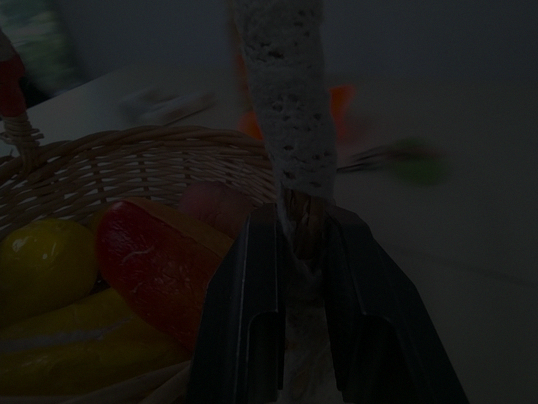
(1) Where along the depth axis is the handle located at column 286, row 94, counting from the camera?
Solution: 0.069 m
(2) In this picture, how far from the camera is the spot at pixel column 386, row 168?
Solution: 0.334 m
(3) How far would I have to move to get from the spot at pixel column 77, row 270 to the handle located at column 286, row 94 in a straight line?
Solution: 0.185 m
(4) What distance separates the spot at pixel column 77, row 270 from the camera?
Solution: 0.198 m
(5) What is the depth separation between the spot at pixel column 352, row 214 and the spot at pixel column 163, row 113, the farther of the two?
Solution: 0.421 m
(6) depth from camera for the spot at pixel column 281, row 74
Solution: 0.068 m
